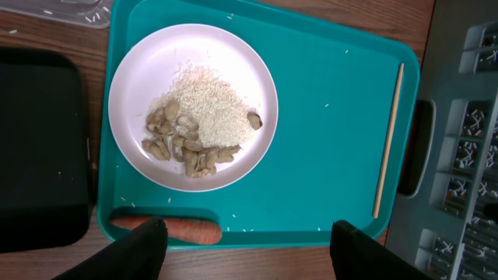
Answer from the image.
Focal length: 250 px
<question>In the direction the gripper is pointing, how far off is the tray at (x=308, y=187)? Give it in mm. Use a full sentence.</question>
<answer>Ignoring sideways offset, the tray at (x=308, y=187) is ahead of the fingertips along the gripper's axis by 224 mm.</answer>
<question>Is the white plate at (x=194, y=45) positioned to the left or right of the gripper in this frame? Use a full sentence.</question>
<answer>The side of the gripper that the white plate at (x=194, y=45) is on is the left.</answer>
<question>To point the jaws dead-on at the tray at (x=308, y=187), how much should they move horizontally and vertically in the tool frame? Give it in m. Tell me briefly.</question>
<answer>Shift 0.08 m to the right and 0.15 m down.</answer>
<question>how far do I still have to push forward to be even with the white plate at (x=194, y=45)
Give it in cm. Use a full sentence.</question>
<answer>Projected onto the approach axis, the distance from the fingertips to the white plate at (x=194, y=45) comes to 23 cm.</answer>
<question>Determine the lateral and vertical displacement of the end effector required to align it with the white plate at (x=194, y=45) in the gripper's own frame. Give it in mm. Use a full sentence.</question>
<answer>It's 61 mm to the left and 44 mm up in the gripper's frame.</answer>
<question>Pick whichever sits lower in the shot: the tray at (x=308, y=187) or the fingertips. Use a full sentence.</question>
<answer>The fingertips are lower in the shot.</answer>
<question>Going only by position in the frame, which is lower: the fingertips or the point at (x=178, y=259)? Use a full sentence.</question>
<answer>The point at (x=178, y=259) is lower in the frame.</answer>
